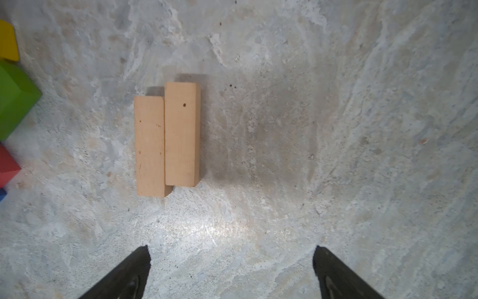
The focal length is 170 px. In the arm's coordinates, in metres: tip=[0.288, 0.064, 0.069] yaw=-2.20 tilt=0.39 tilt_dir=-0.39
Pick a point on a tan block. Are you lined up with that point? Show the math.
Tan block: at (151, 186)
Where the gripper would land: (235, 214)
Error right in the image: about -0.067 m
Error up in the image: about 0.028 m
Image right, in the arm's axes = (cos(yaw), sin(yaw)) = (cos(-2.20), sin(-2.20)) = (-0.589, -0.808)
Image up, in the arm's axes = (-sin(yaw), cos(yaw)) = (0.808, -0.589)
Move = error right * image right + error up * image up = -0.067 * (-0.589, -0.808) + 0.028 * (0.808, -0.589) = (0.062, 0.038) m
Goal = tip + move = (0.288, 0.064) + (0.062, 0.038) = (0.350, 0.102) m
Distance to move = sqrt(0.062^2 + 0.038^2) = 0.073 m
Lined up (within 0.02 m)? 0.073 >= 0.02, so no
